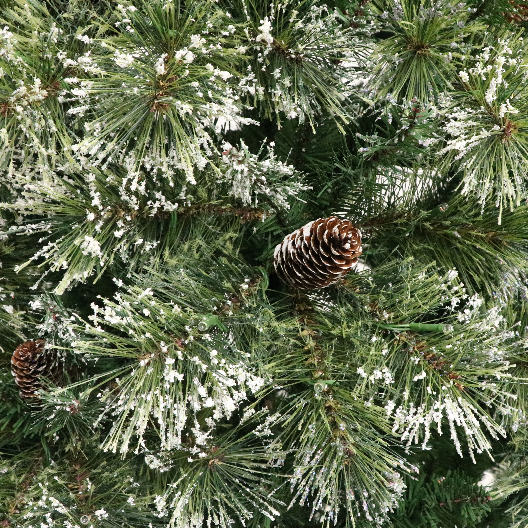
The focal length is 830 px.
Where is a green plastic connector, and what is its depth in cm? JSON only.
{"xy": [419, 327], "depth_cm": 54.2}
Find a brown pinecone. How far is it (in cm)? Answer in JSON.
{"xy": [318, 253], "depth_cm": 54.0}
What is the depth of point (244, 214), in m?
0.594
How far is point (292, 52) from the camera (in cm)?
56.7
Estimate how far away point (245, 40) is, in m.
0.576
